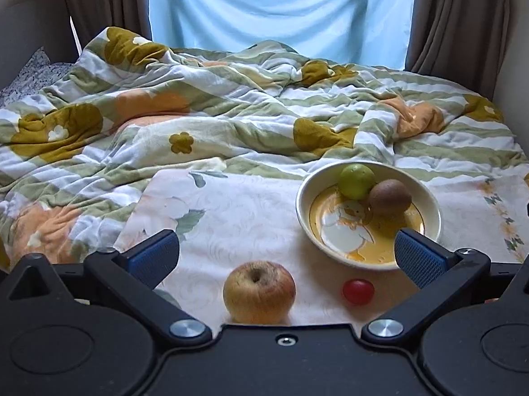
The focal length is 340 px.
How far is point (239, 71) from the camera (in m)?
1.12
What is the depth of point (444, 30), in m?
1.29
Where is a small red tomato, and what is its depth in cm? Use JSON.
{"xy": [358, 291], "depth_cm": 33.2}
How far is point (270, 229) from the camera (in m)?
0.42
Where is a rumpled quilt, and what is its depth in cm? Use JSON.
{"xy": [197, 121], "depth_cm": 87.4}
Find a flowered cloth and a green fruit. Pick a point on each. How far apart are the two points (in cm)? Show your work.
Flowered cloth: pixel (242, 206), depth: about 45.7 cm
Green fruit: pixel (358, 180), depth: about 44.3 cm
Difference across the image: about 16.1 cm
Depth difference = 45.7 - 44.3 = 1.4 cm
Straight-line distance = sqrt(difference across the image^2 + depth difference^2) = sqrt(16.1^2 + 1.4^2) = 16.2 cm
